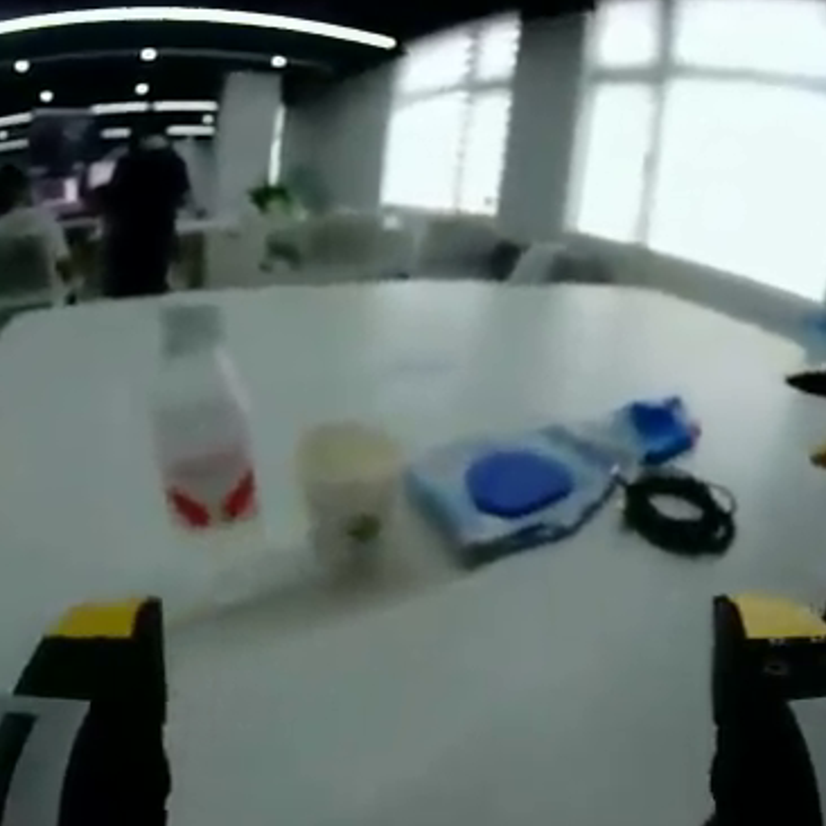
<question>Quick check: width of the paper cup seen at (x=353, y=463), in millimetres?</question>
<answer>53 mm wide.</answer>
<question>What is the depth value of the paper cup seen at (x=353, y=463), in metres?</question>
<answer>0.279 m from the camera.</answer>
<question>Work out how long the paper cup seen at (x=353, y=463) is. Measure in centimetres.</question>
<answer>It's 9.1 cm long.</answer>
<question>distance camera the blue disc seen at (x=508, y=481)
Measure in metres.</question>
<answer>The blue disc seen at (x=508, y=481) sits about 0.399 m away.</answer>
